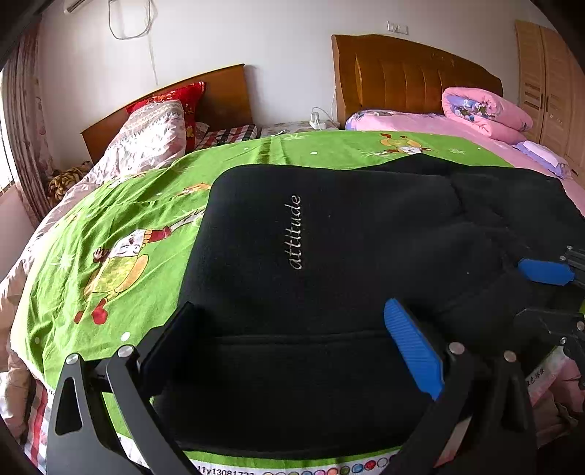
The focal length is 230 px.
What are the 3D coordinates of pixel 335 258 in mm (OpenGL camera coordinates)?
(25, -9, -128)

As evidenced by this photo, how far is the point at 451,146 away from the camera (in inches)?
15.99

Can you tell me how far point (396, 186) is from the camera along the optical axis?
0.511ft

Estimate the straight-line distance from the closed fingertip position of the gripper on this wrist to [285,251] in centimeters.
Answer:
2.9

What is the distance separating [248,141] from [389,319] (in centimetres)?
49.7

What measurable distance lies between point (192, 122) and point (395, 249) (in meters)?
1.369

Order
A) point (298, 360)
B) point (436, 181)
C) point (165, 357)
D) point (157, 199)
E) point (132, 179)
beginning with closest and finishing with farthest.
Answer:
1. point (165, 357)
2. point (298, 360)
3. point (436, 181)
4. point (157, 199)
5. point (132, 179)

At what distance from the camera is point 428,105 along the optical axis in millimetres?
1226

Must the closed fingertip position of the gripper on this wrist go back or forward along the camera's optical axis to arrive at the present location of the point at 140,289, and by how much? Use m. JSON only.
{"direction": "forward", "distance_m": 0.045}

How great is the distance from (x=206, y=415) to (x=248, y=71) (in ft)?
5.530

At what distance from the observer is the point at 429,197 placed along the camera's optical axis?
0.142 m

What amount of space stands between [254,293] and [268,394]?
0.052 meters

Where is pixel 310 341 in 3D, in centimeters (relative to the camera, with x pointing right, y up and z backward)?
(0.9, -4.5, -9.6)

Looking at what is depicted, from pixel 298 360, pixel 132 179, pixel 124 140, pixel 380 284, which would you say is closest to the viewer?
pixel 298 360

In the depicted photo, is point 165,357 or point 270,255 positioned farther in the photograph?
point 270,255

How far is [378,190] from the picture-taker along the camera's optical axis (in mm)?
156

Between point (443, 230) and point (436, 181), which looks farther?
point (436, 181)

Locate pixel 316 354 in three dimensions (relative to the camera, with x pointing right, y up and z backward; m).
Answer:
(0.011, -0.049, -0.091)

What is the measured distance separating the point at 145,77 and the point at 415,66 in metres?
1.959

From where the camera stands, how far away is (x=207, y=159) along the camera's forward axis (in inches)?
16.64

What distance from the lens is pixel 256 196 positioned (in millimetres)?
157

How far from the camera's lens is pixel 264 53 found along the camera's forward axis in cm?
112.0

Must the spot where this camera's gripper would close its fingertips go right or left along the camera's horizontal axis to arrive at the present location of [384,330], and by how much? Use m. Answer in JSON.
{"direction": "right", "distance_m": 0.045}

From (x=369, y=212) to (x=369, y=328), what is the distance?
0.078m

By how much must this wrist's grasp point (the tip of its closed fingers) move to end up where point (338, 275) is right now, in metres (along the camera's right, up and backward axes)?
(0.026, 0.017, 0.010)

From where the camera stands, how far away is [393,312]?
0.091 metres

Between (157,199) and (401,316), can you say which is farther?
(157,199)
